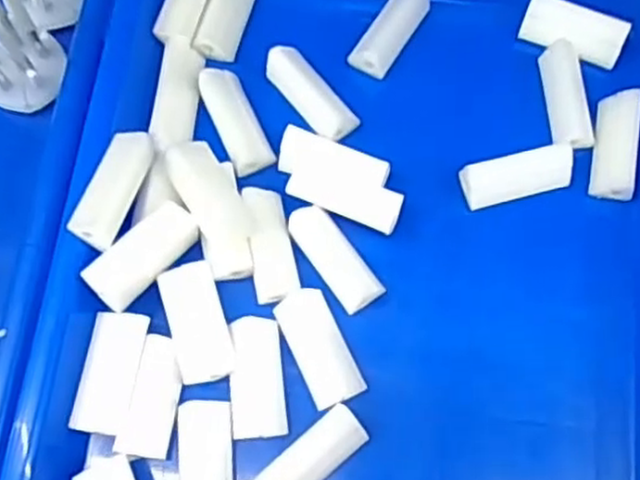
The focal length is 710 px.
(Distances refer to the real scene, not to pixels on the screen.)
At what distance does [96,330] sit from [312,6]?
17.9cm

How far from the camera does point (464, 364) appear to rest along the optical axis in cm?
28.3

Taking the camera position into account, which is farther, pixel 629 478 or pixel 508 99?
pixel 508 99

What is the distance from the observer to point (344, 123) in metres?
0.309

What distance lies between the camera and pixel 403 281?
292 millimetres

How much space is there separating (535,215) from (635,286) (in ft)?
0.166

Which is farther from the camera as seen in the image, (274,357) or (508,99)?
(508,99)

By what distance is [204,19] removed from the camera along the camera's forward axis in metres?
0.324

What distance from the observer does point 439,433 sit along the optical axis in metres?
0.273

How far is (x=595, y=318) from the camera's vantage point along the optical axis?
0.926 ft

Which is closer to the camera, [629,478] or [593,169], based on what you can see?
[629,478]

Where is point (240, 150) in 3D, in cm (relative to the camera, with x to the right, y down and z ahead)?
(-3.4, -3.8, 30.9)

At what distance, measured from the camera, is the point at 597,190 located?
0.987ft

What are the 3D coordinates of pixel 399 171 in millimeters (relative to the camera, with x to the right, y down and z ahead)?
(35, -29, 309)

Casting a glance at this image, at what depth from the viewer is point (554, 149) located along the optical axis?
0.297m

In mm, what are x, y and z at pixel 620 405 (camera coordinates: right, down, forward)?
(119, 65, 269)

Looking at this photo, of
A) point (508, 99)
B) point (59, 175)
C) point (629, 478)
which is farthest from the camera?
point (508, 99)

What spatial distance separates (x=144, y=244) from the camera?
282 mm

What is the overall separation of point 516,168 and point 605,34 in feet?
0.254

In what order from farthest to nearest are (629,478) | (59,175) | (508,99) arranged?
(508,99) > (59,175) > (629,478)

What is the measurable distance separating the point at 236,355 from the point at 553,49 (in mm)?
191

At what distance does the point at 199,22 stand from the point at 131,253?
11.1 centimetres

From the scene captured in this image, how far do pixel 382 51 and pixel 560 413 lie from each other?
172mm
